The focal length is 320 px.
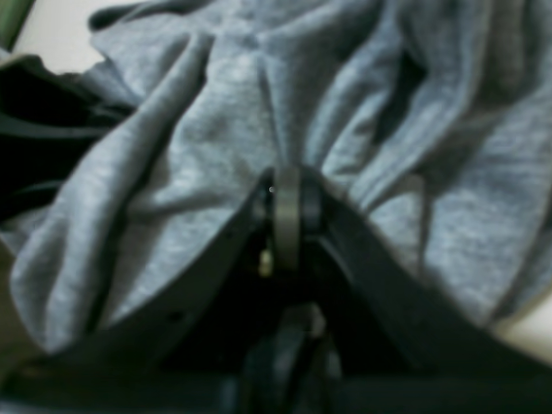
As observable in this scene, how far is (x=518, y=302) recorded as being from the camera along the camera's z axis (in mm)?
79

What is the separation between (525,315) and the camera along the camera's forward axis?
78 millimetres

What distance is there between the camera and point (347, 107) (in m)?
0.109

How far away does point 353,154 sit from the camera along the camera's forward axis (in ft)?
0.346

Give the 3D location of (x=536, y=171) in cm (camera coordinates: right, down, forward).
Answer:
(6.8, -0.9, 7.8)

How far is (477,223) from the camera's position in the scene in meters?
0.085

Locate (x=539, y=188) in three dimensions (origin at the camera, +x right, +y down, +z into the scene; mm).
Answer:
(69, -5, 78)

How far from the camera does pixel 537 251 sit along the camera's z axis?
8.0cm

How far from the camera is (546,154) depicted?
7.7cm

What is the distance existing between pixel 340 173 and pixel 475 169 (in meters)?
0.040

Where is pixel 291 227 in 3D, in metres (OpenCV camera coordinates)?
(0.005, 0.006, 0.090)

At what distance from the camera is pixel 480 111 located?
8.8 cm

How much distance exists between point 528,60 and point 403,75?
0.111ft

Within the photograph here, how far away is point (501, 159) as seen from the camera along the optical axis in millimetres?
84
